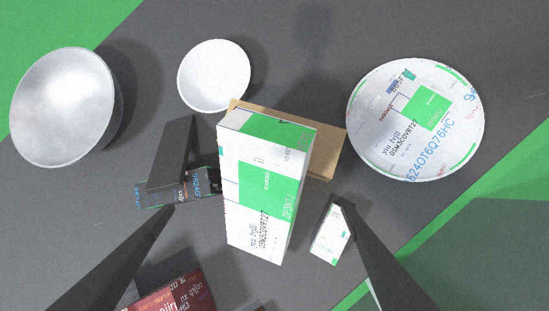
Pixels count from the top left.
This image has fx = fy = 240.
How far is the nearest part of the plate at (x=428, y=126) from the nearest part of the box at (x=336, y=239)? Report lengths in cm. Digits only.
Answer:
5.8
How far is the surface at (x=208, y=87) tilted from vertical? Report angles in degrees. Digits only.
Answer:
90
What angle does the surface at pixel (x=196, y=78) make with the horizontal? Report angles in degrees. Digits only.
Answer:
39
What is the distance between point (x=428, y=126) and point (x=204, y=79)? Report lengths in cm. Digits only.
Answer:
31.4
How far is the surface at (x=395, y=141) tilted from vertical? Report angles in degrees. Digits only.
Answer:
90
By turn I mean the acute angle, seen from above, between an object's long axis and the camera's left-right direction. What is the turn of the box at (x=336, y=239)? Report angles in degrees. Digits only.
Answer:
63
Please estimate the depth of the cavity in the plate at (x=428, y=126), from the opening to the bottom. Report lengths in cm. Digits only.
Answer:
1.0
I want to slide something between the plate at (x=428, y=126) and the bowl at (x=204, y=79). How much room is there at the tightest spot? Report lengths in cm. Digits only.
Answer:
13.3
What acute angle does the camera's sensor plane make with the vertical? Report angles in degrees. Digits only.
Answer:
77
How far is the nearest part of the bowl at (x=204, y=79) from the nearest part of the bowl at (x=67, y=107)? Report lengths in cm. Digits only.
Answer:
8.0
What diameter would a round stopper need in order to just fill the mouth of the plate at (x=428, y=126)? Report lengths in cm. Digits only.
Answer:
15.0
